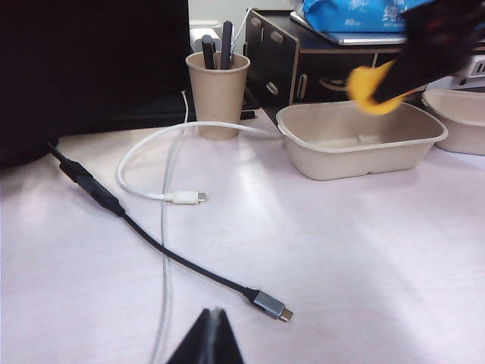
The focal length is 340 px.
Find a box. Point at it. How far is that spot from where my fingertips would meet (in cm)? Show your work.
Where the fingertips would meet: at (215, 320), depth ≈ 9.5 cm
Box: at (356, 139), depth ≈ 45.2 cm
Forward = object depth − fingertip depth = 45.2 − 9.5 = 35.7 cm
Right of the fingertips ≈ 15.0 cm
Down from the fingertips ≈ -9.4 cm
Distance = √(forward² + right² + down²) = √(35.7² + 15.0² + (-9.4)²) = 39.8 cm
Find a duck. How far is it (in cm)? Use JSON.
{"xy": [367, 85], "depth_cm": 31.9}
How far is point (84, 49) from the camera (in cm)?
31.3
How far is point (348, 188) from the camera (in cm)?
36.7
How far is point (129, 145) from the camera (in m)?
0.42
